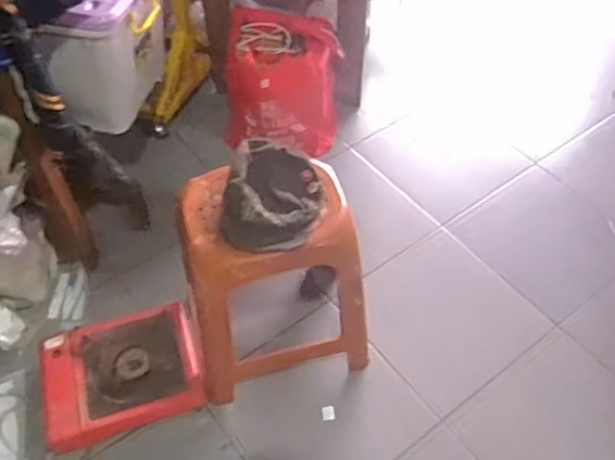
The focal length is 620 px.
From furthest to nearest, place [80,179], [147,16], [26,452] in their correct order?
[80,179] → [147,16] → [26,452]

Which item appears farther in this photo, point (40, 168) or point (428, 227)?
point (428, 227)

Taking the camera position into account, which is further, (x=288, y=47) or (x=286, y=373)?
(x=288, y=47)

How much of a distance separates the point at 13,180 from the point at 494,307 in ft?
4.111

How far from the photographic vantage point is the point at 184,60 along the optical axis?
1926 millimetres

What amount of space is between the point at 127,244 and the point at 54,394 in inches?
18.11

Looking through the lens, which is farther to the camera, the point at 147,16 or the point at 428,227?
the point at 428,227

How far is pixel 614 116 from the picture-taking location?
87.94 inches

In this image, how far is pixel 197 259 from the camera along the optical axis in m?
1.175

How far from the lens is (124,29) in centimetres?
142.0

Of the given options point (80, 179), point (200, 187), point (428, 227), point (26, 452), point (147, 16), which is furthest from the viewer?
point (428, 227)

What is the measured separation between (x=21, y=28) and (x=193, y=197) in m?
0.423

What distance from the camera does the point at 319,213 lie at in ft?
3.815

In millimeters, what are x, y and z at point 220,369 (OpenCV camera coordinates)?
(-192, 306, 1363)

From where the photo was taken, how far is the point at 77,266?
1657 millimetres

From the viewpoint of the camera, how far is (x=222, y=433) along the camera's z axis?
4.473 ft

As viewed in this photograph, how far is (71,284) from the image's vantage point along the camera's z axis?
64.99 inches

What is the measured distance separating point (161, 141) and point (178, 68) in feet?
0.754

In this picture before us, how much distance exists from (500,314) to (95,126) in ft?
3.872

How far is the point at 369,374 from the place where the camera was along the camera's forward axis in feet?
4.730

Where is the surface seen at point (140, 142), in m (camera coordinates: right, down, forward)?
(-0.520, -0.273, 1.940)

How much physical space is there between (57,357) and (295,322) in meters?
0.579

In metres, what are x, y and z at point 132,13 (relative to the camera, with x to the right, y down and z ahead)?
(-0.401, -0.495, 1.421)
